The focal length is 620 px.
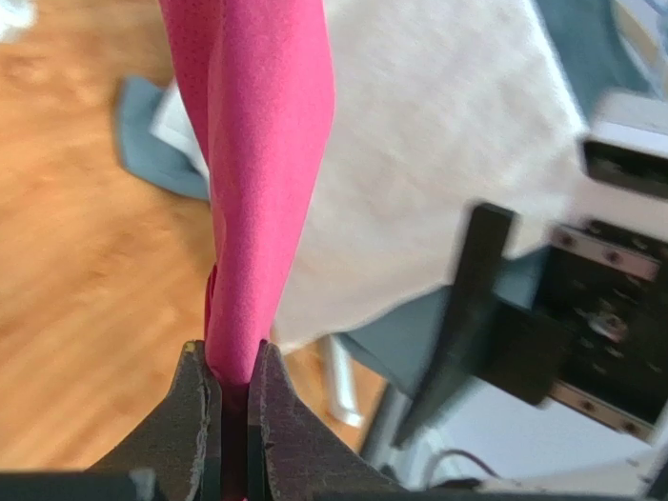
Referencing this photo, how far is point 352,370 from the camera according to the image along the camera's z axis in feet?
2.778

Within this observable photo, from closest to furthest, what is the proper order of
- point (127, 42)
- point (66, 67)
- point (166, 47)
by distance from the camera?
point (66, 67), point (127, 42), point (166, 47)

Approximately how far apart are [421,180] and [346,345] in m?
0.213

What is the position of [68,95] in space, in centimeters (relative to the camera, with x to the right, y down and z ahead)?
(-25.1, -14.7, 55.9)

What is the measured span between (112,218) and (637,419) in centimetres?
43.6

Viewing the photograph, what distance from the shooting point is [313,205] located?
2.111 ft

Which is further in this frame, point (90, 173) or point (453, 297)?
point (90, 173)

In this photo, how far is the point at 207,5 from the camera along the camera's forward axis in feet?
0.341

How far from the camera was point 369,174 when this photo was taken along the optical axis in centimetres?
61.5

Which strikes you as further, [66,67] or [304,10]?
[66,67]

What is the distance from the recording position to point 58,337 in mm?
451

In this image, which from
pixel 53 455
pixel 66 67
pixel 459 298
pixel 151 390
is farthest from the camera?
pixel 66 67

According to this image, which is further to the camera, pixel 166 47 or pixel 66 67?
pixel 166 47

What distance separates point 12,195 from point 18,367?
14.0 centimetres

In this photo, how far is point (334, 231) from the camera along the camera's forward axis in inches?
25.20

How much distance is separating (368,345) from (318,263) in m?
0.111

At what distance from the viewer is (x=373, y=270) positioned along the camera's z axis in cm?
62.5

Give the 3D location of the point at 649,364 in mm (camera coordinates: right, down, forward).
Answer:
(138, 51, 295)

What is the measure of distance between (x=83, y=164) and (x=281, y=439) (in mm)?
519

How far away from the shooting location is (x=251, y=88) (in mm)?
103

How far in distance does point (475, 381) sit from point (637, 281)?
0.299ft

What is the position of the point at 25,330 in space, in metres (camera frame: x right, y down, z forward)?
(-0.228, 0.059, 0.427)

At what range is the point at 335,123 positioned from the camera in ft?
2.018
